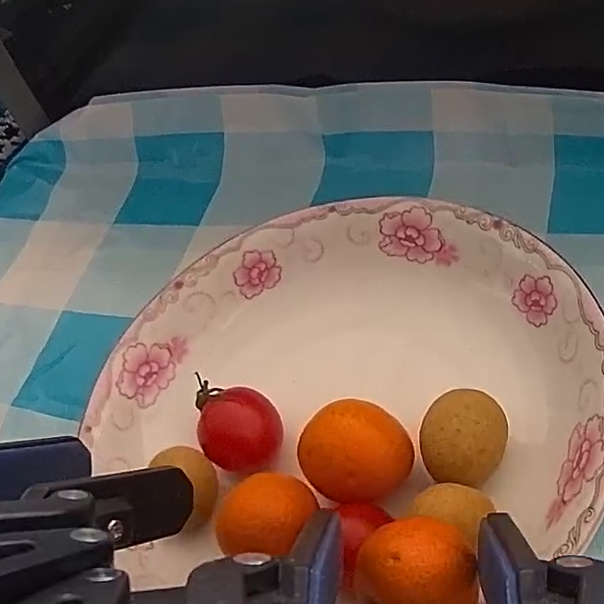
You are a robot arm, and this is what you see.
How wide is the round red fruit near column 242, row 433, so I know how far to open the claw in centimeters? Return JSON. -> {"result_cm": 2.9}
Which is the more faraway one, the plate near column 396, row 304 or the round red fruit near column 242, row 433? Return JSON. -> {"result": "plate"}
